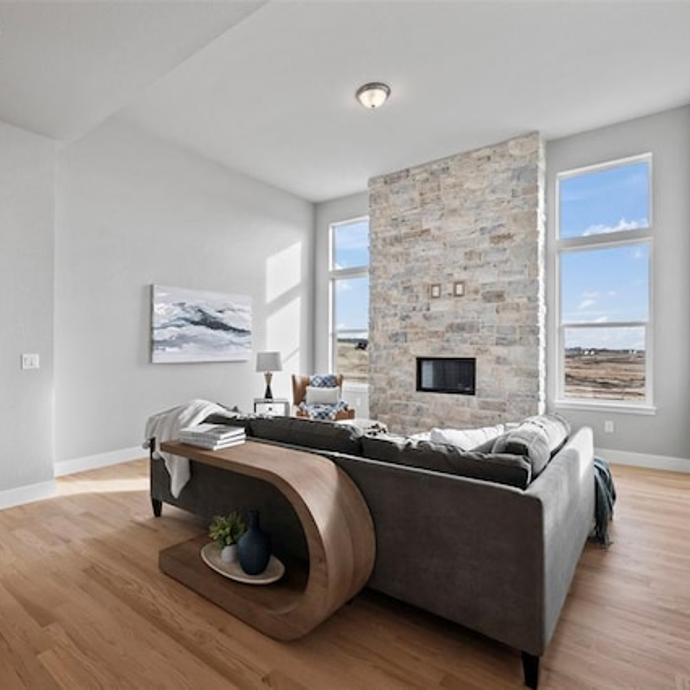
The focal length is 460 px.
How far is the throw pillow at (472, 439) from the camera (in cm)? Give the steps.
Endpoints: (429, 437), (504, 432)
Real size ≈ 36.3 cm
Size in pixels = √((504 - 429)² + (437 - 432)²) = 75 px
Depth = focal length · real size / size in pixels = 460 · 36.3 / 75 = 222.6 cm
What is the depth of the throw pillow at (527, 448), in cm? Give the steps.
Endpoints: (498, 437), (546, 465)
Real size ≈ 23.7 cm
Size in pixels = √((546 - 498)² + (465 - 437)²) = 56 px
Depth = focal length · real size / size in pixels = 460 · 23.7 / 56 = 194.7 cm
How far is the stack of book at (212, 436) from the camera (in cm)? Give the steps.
Endpoints: (179, 435), (246, 439)
Real size ≈ 33.7 cm
Size in pixels = √((246 - 179)² + (439 - 435)²) = 67 px
Depth = focal length · real size / size in pixels = 460 · 33.7 / 67 = 231.4 cm
